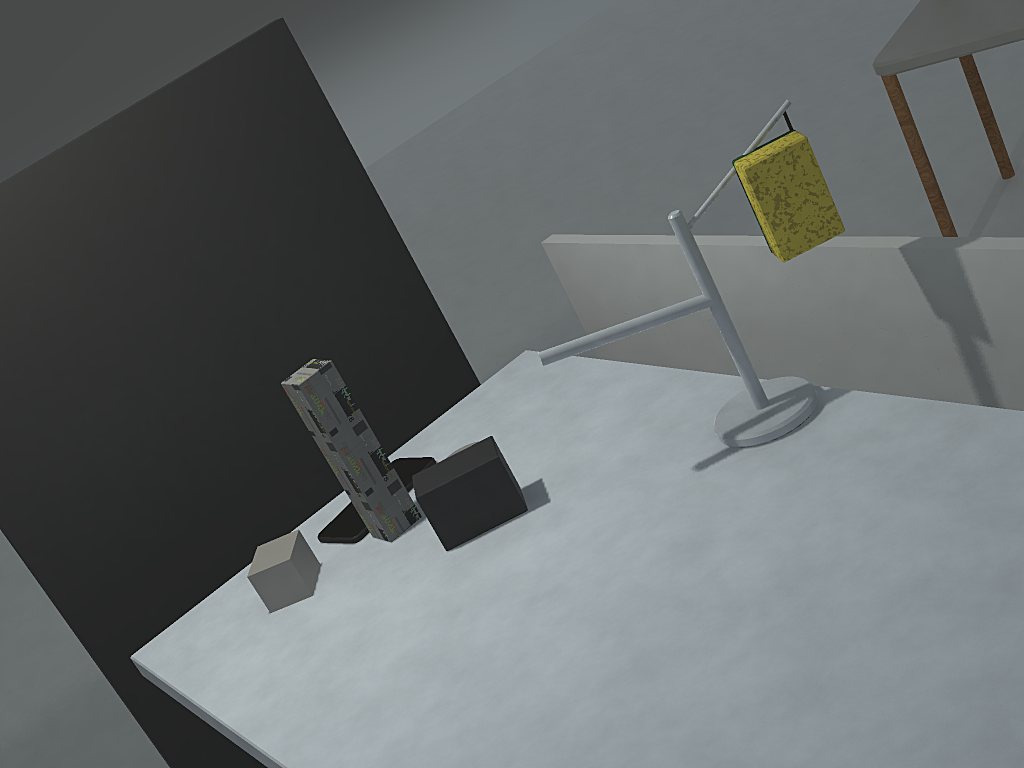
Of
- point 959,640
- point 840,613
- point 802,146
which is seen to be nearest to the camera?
point 959,640

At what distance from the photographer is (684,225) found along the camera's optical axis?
139.2 cm

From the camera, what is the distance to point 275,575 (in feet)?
5.21

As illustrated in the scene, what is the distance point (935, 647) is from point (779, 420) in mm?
393

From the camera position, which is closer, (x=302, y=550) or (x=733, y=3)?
(x=302, y=550)

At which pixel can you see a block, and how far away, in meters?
[284,571], 1.584 meters

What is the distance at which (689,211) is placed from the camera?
13.465 feet

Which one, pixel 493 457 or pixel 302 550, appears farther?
pixel 302 550

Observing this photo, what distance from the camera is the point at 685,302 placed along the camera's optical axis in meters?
1.42

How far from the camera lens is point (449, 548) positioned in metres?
1.54

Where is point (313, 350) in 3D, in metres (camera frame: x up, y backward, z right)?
(0.044, -1.977, -0.260)

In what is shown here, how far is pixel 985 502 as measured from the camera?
1.19 m

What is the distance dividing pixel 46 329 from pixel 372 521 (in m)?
0.48

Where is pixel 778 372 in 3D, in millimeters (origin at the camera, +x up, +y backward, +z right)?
(13, -1704, 301)

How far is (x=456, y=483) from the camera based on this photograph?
1.52 m

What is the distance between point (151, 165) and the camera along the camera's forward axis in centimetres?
183.9

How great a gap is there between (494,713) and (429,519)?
0.31 m

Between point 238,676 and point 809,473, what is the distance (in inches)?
23.78
